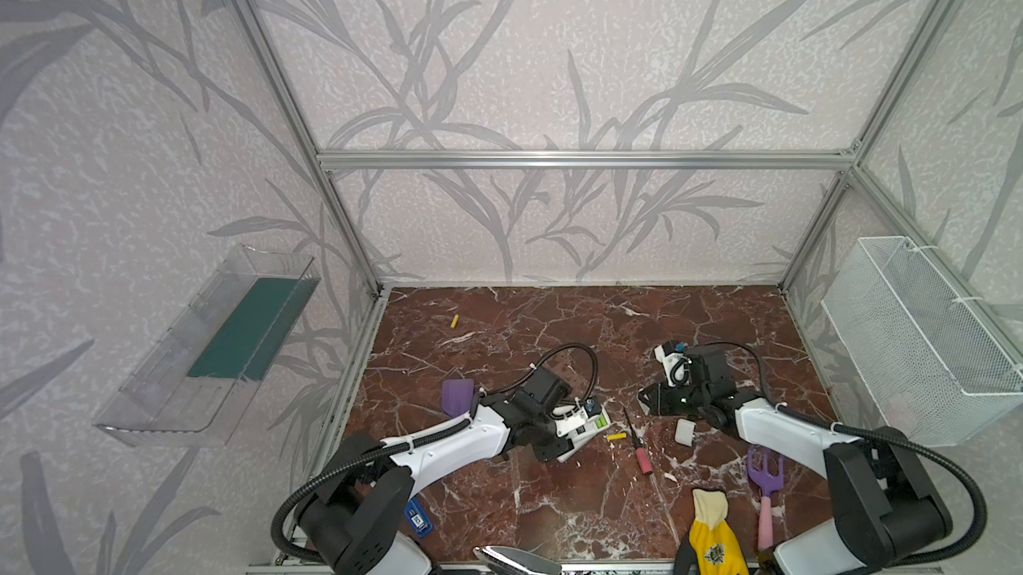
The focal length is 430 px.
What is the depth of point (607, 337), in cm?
112.8
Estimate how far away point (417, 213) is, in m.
1.10
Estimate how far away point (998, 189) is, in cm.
68.4
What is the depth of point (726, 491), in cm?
87.0
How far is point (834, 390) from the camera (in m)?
1.08
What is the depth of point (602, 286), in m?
1.26
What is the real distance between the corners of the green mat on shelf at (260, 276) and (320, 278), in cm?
11.9
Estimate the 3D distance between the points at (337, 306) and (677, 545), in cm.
96.6
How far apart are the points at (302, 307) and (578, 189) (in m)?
0.66
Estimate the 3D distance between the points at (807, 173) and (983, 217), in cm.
38.3
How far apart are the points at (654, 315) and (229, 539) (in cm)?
101.8
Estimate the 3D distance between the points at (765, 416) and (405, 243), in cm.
97.4
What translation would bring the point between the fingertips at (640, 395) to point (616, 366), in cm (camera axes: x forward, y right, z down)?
14.6, -3.2, -4.8
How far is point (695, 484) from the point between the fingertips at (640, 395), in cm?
20.9
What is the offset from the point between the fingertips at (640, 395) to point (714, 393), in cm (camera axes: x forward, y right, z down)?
-19.3, 9.2, -3.6
